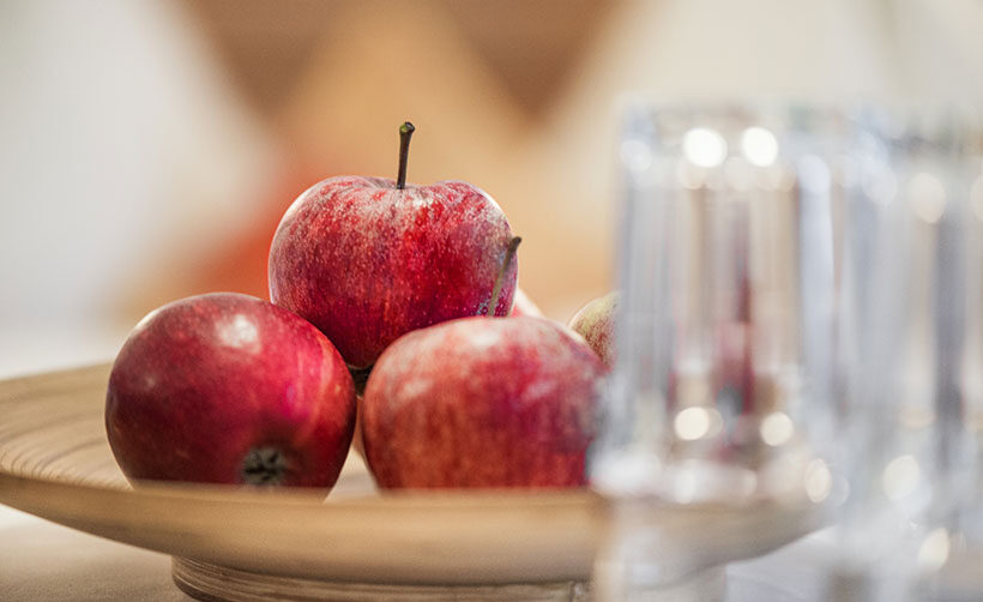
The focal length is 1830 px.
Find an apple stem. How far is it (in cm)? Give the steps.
Pixel: (502, 272)
Endpoints: (488, 314), (516, 236)
Apparent size = √((516 - 488)² + (314 - 236)²) = 83 px
Real size ≈ 2.4 cm
Depth = focal length · real size / apparent size = 1830 · 2.4 / 83 = 52.9 cm
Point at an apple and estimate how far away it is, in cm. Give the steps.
Pixel: (389, 257)
Endpoints: (271, 271), (511, 242)
Apparent size = √((511 - 271)² + (271 - 242)²) = 242 px
Real size ≈ 7.0 cm
Depth = focal length · real size / apparent size = 1830 · 7.0 / 242 = 52.9 cm
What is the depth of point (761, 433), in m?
0.45
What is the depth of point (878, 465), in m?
0.44
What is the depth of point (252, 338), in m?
0.50
